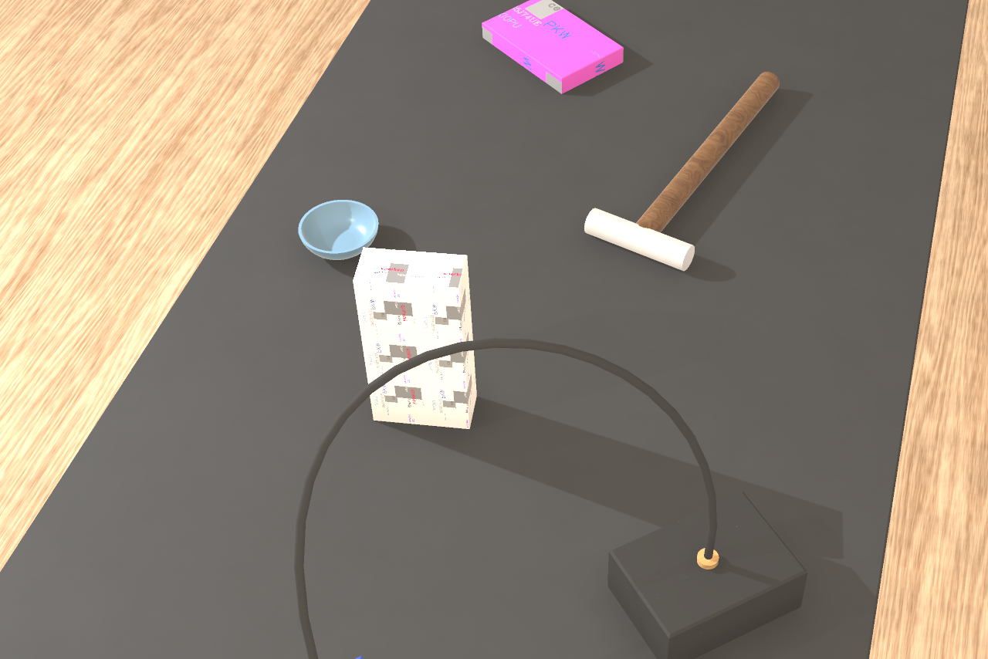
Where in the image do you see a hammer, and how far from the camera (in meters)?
(681, 187), 1.482 meters

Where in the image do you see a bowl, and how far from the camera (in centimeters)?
(338, 229), 148.7 centimeters

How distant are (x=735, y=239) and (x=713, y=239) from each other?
0.022 meters

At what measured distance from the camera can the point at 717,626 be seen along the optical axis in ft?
3.639

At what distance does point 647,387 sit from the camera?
1.015m

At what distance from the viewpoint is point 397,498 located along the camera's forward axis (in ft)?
4.098

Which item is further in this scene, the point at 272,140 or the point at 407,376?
the point at 272,140

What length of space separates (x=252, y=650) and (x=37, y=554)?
0.709 ft

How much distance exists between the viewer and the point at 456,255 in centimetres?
120.0

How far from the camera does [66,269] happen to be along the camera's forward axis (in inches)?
109.86

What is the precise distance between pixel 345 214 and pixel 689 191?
352mm

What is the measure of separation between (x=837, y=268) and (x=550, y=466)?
374mm

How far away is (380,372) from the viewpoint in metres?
1.262

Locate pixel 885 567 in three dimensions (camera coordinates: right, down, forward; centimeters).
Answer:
(60.5, 36.8, 224.9)

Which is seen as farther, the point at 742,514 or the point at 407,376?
the point at 407,376

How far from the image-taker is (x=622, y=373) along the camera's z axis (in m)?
1.005

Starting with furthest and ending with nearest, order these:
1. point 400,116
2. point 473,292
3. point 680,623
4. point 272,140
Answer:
point 272,140
point 400,116
point 473,292
point 680,623

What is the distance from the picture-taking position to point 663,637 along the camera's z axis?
3.597ft

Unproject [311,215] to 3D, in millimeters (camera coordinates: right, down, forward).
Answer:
(-185, -115, 1476)
